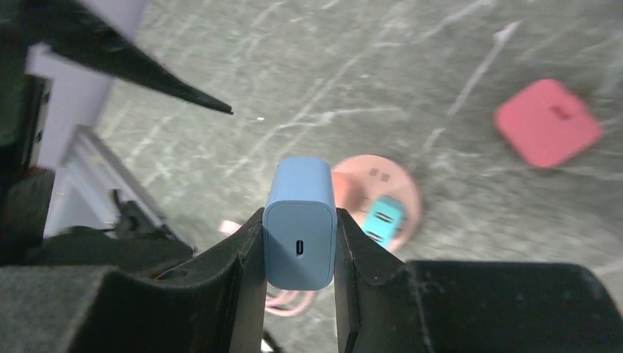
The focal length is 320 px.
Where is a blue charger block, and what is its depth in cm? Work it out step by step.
Pixel: (386, 215)
Opposite edges: (369, 210), (398, 229)
Size in pixels = sqrt((398 - 369)**2 + (229 - 210)**2) = 35 px
True size ~ 2.7 cm
Distance = focal length * true size / size in pixels = 320 * 2.7 / 35 = 24.7 cm
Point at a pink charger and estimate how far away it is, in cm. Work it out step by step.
Pixel: (548, 125)
Opposite edges: (523, 89), (570, 158)
Size in pixels = sqrt((570 - 523)**2 + (158 - 89)**2) = 83 px
True size ~ 6.8 cm
Distance = focal length * true size / size in pixels = 320 * 6.8 / 83 = 26.2 cm
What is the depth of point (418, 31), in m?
0.329
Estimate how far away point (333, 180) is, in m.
0.288
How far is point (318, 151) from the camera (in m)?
0.376
